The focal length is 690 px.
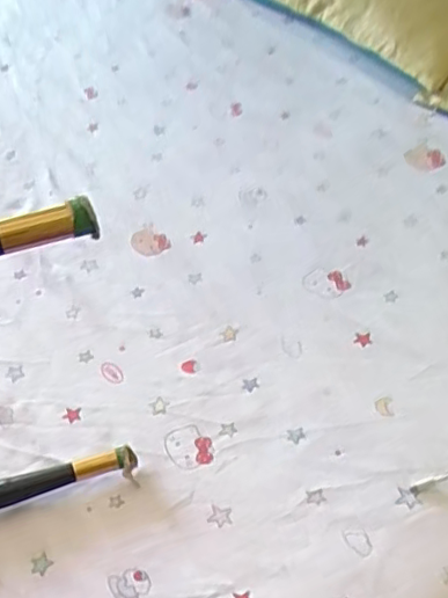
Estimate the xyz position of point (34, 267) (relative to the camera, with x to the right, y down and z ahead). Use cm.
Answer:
(-25.8, -4.3, 91.8)

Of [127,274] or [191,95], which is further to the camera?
[191,95]

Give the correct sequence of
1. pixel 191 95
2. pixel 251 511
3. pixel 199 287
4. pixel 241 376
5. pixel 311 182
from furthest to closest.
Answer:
pixel 191 95
pixel 311 182
pixel 199 287
pixel 241 376
pixel 251 511

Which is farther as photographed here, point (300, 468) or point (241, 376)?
point (241, 376)

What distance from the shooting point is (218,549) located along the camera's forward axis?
0.66m

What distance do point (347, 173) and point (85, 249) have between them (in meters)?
0.39

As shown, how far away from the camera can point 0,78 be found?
1.22 m

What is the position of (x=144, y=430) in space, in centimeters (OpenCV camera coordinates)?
(-8.9, 14.7, 75.3)

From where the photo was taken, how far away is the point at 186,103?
113.9 centimetres

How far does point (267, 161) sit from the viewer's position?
1.04 m

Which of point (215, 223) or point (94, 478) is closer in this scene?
point (94, 478)

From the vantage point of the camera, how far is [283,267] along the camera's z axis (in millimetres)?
908

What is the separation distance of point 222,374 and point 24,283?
0.987 feet

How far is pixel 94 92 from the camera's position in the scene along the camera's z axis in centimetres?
117.2

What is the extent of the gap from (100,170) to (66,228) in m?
0.63

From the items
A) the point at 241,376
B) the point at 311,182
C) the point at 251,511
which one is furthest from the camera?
the point at 311,182

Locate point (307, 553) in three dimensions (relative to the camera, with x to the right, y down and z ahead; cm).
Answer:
(8.0, 24.7, 66.2)

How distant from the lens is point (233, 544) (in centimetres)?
66.8

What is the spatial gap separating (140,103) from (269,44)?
25.9 centimetres

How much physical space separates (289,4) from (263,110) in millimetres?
249

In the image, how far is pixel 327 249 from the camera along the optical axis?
3.017 ft

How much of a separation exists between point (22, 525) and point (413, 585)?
1.257 ft

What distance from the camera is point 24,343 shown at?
0.83 metres
